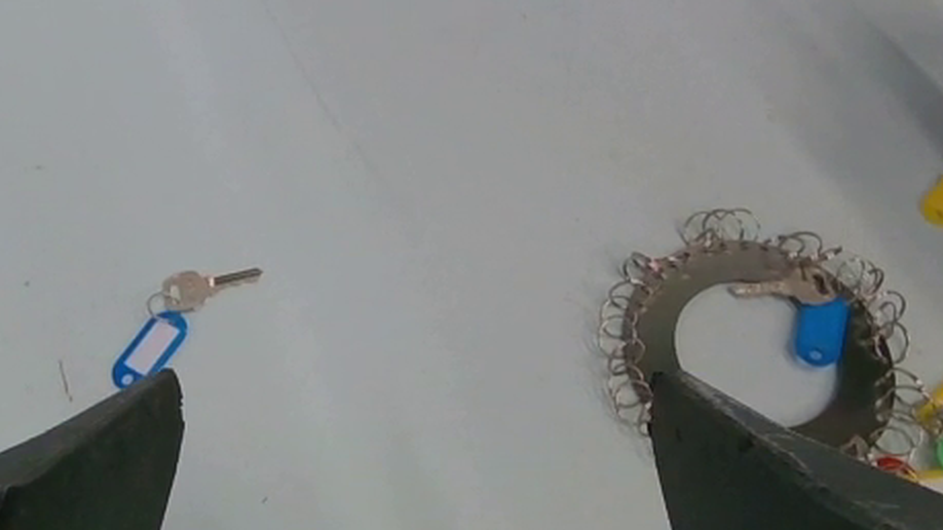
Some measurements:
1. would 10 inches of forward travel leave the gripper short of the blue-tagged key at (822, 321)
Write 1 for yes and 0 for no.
0
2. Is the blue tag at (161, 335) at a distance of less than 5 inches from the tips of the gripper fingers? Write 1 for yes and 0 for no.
0
